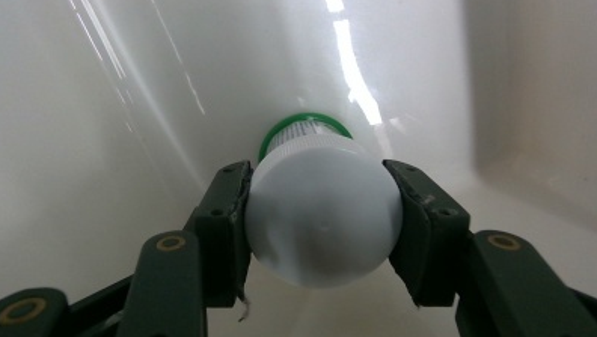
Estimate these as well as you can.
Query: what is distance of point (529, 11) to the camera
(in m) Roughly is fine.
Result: 0.12
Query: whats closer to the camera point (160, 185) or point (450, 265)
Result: point (450, 265)
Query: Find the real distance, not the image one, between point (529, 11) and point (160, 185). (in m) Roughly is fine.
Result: 0.16
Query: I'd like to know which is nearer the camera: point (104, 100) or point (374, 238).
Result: point (374, 238)
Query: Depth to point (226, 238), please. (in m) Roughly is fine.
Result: 0.07
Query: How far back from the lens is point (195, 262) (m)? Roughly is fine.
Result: 0.06
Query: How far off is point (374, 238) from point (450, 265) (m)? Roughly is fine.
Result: 0.02
